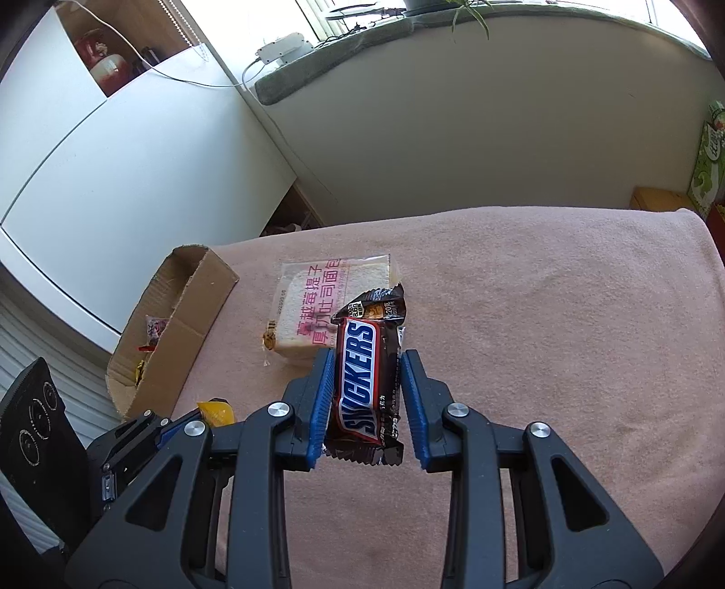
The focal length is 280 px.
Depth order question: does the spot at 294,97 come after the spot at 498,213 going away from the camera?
Yes
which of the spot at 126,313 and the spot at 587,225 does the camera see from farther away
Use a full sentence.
Seen from the camera, of the spot at 126,313 and the spot at 587,225 the further one is the spot at 126,313.
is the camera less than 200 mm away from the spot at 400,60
No
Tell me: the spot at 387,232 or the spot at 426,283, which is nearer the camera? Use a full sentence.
Of the spot at 387,232 and the spot at 426,283, the camera is closer to the spot at 426,283.
